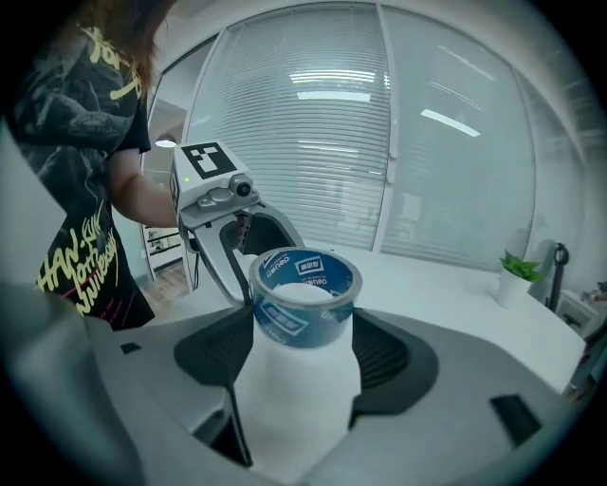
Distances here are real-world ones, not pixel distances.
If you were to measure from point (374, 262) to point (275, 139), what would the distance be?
0.62m

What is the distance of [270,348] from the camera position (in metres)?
0.18

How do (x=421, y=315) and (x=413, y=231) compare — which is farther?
(x=413, y=231)

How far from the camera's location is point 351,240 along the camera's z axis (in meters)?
0.55

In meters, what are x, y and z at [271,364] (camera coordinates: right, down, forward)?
(-0.043, 0.165, 0.153)

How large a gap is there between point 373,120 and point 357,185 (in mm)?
270

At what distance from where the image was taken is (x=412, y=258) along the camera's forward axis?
0.51m

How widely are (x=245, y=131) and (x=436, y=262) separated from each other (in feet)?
3.40

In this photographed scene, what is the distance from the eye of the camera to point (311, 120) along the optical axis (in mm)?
467

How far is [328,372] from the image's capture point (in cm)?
15.0

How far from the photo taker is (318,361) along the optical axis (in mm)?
165

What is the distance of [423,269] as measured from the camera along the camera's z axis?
1.471 ft

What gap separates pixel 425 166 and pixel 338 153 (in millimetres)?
342

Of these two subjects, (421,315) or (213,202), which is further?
(421,315)

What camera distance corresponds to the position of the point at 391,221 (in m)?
0.49

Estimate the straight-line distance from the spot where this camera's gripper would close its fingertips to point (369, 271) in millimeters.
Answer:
387

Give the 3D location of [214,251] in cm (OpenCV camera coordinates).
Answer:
(-8.0, 0.9, 11.6)

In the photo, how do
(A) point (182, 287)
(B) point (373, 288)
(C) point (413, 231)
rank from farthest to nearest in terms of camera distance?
(A) point (182, 287), (C) point (413, 231), (B) point (373, 288)

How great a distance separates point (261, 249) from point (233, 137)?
689mm

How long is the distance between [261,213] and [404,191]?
0.54 m

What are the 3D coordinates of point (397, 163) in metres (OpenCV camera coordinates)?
(0.342, -0.283, 0.432)

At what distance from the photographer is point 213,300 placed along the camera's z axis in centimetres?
25.4

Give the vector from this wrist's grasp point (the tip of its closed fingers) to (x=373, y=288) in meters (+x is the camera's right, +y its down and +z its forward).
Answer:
(0.194, 0.074, 0.250)

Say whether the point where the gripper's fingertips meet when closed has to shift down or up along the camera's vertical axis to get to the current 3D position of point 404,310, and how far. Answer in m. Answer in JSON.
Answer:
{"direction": "down", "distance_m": 0.108}

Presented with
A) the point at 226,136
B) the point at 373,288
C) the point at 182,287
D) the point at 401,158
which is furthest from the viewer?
the point at 182,287

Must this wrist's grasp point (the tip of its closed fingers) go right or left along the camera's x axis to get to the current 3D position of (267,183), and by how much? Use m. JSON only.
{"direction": "left", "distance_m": 0.148}
